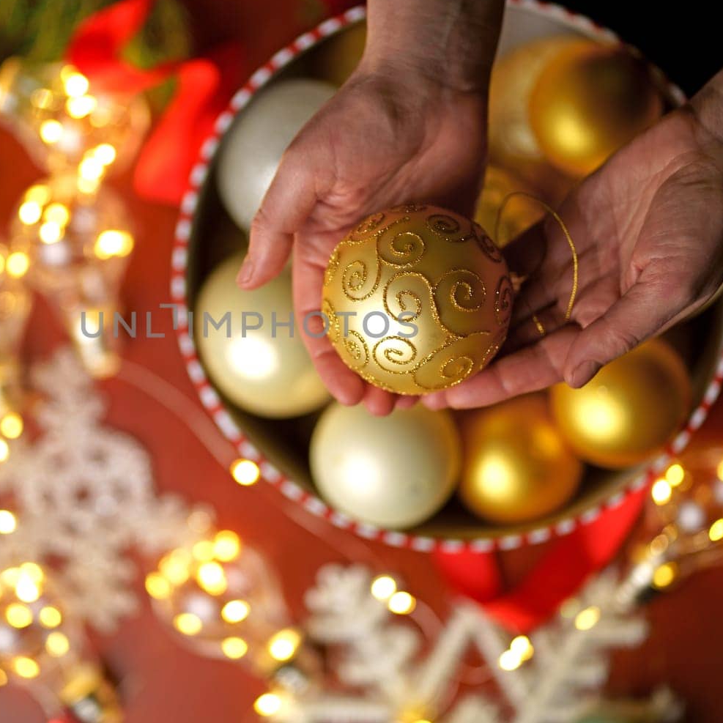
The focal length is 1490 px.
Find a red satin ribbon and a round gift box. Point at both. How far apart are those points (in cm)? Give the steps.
Red satin ribbon: at (545, 573), depth ≈ 78.5 cm
Round gift box: at (293, 435), depth ≈ 79.3 cm
Difference across the image ≈ 15.1 cm
Depth difference = 79.3 - 78.5 = 0.8 cm
Straight-line distance = √(difference across the image² + depth difference²) = √(15.1² + 0.8²) = 15.1 cm
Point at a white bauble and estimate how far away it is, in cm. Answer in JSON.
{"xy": [385, 463], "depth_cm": 72.5}
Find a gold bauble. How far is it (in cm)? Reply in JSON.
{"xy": [417, 298], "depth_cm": 64.1}
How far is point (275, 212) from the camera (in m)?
0.69
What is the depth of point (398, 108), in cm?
72.1
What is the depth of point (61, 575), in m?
0.82
